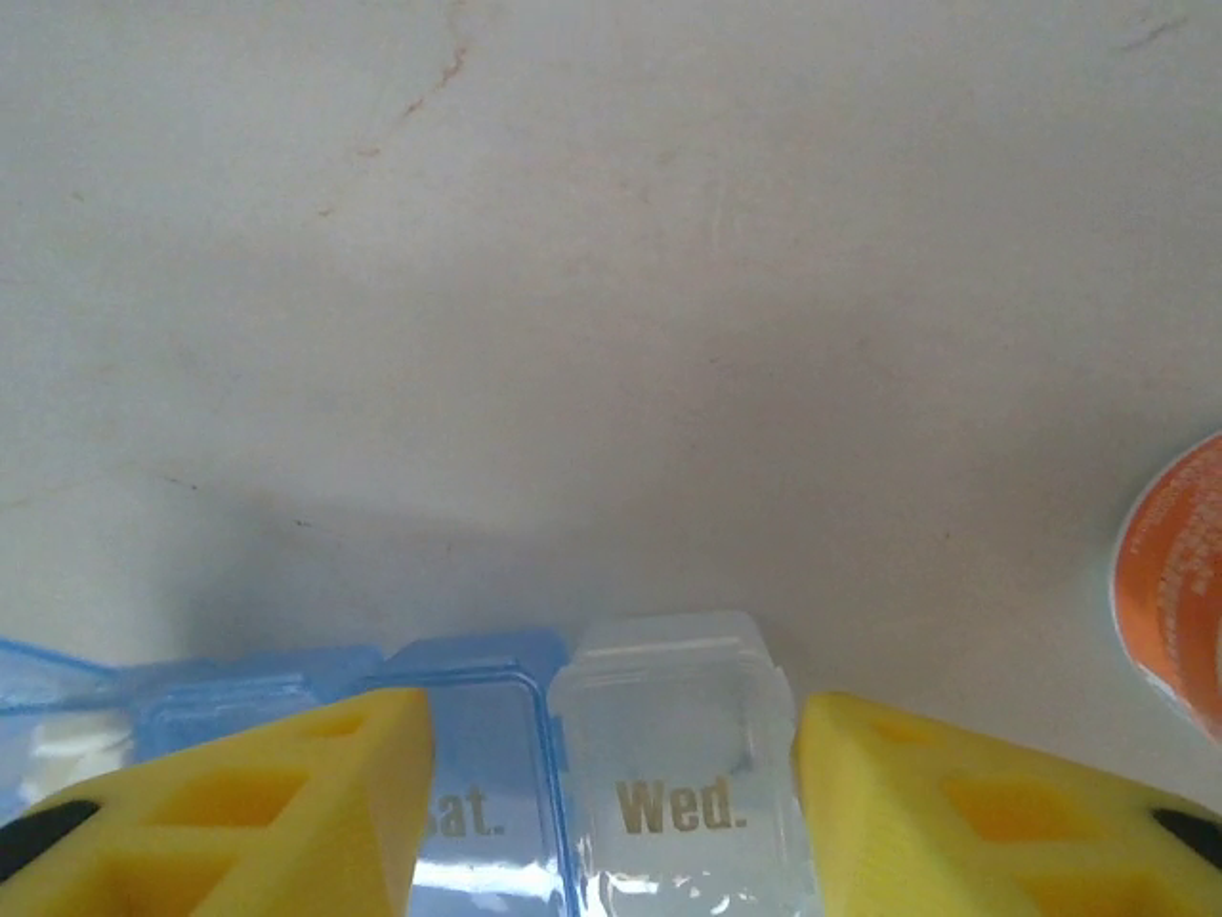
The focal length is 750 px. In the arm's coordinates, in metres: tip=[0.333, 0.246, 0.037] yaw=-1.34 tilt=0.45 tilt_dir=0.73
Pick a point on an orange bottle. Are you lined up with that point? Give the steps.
Orange bottle: pixel (1177, 583)
Spot straight below the gripper: (641, 680)
Offset right in the image ~ 0.063 m
Offset up in the image ~ 0.020 m
Image right, in the arm's axes = (cos(yaw), sin(yaw)) = (cos(-1.34), sin(-1.34)) = (0.229, -0.973)
Image up, in the arm's axes = (-sin(yaw), cos(yaw)) = (0.973, 0.229)
Move = offset right * image right + offset up * image up = 0.063 * (0.229, -0.973) + 0.020 * (0.973, 0.229) = (0.034, -0.057) m
Goal = tip + move = (0.333, 0.246) + (0.034, -0.057) = (0.367, 0.189) m
Distance to move = sqrt(0.034**2 + (-0.057)**2) = 0.066 m
Lined up (within 0.02 m)? 0.066 >= 0.02, so no
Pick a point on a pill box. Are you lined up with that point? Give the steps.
Pill box: pixel (678, 736)
Spot straight below the gripper: (641, 680)
Offset right in the image ~ 0.005 m
Offset up in the image ~ -0.008 m
Image right, in the arm's axes = (cos(yaw), sin(yaw)) = (cos(-1.34), sin(-1.34)) = (0.229, -0.973)
Image up, in the arm's axes = (-sin(yaw), cos(yaw)) = (0.973, 0.229)
Move = offset right * image right + offset up * image up = 0.005 * (0.229, -0.973) + (-0.008) * (0.973, 0.229) = (-0.007, -0.007) m
Goal = tip + move = (0.333, 0.246) + (-0.007, -0.007) = (0.326, 0.239) m
Distance to move = sqrt((-0.007)**2 + (-0.007)**2) = 0.010 m
Lined up (within 0.02 m)? 0.010 < 0.02, so yes
